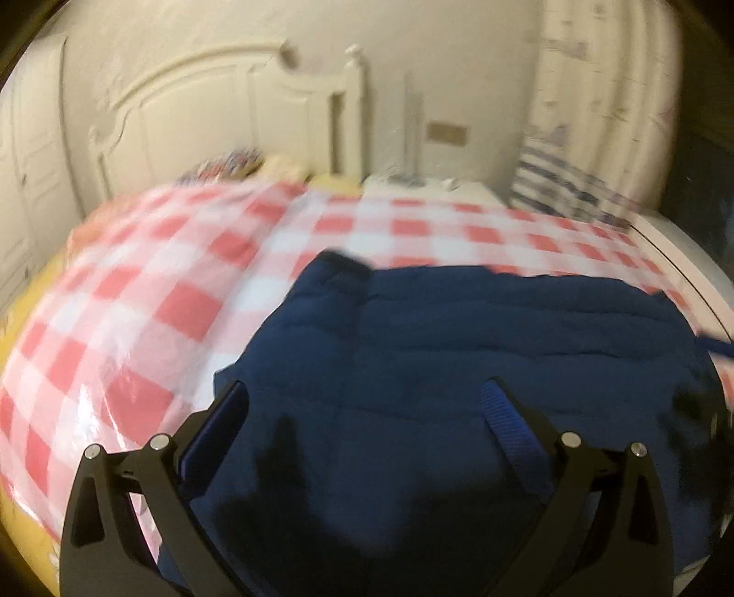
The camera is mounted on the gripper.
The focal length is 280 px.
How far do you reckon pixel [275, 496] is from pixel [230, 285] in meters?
About 0.232 m, straight-line.
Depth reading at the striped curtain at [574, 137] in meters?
0.634 m, roughly.
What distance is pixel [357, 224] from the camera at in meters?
Approximately 0.412 m.
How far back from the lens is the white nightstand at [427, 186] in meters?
Approximately 1.007 m.
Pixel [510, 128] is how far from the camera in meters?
Close to 0.941 m.
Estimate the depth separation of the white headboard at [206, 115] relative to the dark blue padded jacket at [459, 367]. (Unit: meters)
0.723 m.
